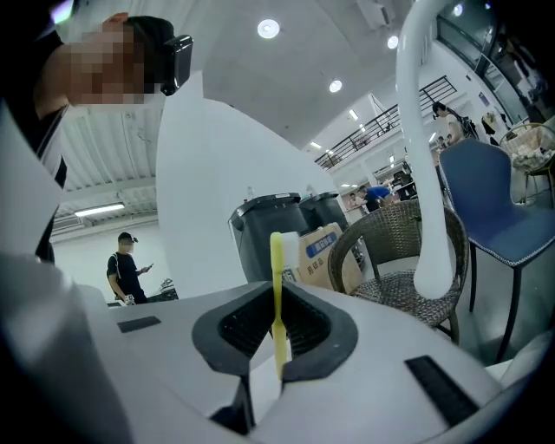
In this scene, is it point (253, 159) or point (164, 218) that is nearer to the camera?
point (164, 218)

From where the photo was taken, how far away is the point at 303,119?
4.25 m

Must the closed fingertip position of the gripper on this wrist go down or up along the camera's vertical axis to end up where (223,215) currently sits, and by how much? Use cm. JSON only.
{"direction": "up", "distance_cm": 6.9}

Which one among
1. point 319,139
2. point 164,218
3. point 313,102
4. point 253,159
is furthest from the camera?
point 319,139

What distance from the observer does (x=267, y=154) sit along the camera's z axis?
2.29 m

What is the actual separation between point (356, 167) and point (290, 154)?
3.35 m

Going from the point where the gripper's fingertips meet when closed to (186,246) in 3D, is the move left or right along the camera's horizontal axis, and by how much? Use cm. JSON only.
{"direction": "left", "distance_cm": 29.3}

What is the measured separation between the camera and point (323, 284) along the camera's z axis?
25.55 inches

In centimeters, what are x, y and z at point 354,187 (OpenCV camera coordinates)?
(316.1, -134.2, 498.3)

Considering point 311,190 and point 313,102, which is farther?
point 313,102

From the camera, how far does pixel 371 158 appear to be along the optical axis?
407.8 centimetres

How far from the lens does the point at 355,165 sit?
4.50 m

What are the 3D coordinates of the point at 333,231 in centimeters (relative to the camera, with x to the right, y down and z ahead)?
(40.6, 9.1, 93.1)

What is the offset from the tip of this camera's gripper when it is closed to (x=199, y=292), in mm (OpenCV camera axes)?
(-245, 181, 244)

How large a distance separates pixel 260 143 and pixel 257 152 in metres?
0.31

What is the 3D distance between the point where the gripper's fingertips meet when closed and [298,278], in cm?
55.8

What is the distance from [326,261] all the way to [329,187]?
125.58 inches

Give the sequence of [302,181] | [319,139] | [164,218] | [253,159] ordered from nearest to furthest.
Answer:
[164,218] < [253,159] < [302,181] < [319,139]

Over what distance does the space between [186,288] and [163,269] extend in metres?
3.73

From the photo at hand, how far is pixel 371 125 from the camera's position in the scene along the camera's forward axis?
12.630 ft

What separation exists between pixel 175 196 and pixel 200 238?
17.7cm

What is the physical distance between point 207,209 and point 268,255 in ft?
1.52

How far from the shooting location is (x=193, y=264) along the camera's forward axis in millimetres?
370

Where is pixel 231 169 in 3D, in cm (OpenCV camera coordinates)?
(-64.9, -69.6, 169.6)

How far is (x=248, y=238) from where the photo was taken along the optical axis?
0.84 m

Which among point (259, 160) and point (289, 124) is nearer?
point (259, 160)

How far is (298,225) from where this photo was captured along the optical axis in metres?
0.99
